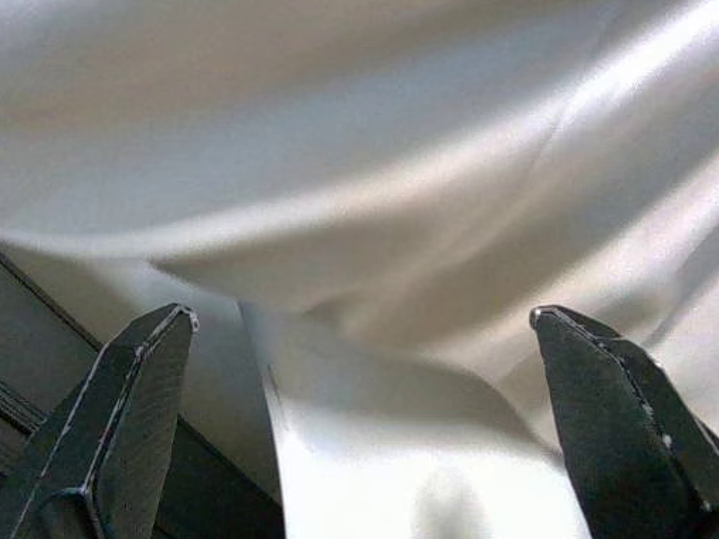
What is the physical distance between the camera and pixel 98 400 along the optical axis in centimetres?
7.5

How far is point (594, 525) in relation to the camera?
88 millimetres

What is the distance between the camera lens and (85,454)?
6.8 cm

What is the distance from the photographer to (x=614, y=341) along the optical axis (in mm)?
91

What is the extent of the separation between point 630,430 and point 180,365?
0.232ft

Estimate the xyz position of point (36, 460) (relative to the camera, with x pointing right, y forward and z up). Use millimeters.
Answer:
(-38, 67, -23)

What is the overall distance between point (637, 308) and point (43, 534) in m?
0.129

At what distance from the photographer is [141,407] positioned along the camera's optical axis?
79mm

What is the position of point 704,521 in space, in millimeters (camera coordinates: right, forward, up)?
(39, 68, -29)

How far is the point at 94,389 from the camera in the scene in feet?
0.252

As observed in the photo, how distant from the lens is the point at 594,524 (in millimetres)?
88

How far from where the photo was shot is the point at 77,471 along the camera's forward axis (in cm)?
6.6

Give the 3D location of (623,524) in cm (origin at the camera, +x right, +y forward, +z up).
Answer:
(3.6, 8.1, -3.5)

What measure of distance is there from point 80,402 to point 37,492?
14 mm

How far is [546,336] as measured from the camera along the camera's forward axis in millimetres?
110
